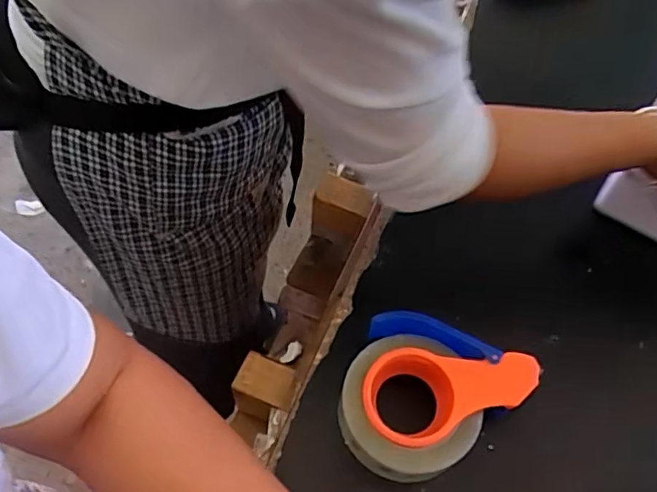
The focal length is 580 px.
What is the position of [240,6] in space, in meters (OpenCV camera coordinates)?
(-0.053, -0.144, 0.353)

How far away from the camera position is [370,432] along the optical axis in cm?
46.7

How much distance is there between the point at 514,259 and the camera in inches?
23.95

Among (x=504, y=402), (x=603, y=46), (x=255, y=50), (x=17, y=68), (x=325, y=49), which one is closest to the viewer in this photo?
(x=325, y=49)

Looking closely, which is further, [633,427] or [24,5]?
[633,427]

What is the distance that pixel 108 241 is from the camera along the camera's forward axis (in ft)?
2.079

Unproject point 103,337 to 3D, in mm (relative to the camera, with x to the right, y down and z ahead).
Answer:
(-121, 49, 308)

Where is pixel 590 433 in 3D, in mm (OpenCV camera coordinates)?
(236, 170, 518)

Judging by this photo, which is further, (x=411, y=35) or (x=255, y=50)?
(x=255, y=50)

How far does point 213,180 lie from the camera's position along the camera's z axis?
59.2 centimetres

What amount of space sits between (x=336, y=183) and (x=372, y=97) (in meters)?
0.345

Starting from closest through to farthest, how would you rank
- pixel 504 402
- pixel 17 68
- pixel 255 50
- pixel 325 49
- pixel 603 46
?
pixel 325 49 < pixel 255 50 < pixel 504 402 < pixel 17 68 < pixel 603 46

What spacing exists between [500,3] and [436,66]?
2.172 ft

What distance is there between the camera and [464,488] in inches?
18.92

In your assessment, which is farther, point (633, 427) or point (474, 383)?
point (633, 427)

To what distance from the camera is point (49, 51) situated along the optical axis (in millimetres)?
487

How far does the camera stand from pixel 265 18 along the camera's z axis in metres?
0.348

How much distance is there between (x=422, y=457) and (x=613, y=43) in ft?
2.919

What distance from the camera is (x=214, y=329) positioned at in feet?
2.592

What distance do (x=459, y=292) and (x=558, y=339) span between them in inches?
4.06

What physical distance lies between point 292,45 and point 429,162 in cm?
12.1

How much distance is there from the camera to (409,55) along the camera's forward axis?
0.354 m

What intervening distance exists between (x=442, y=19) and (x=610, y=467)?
405 mm
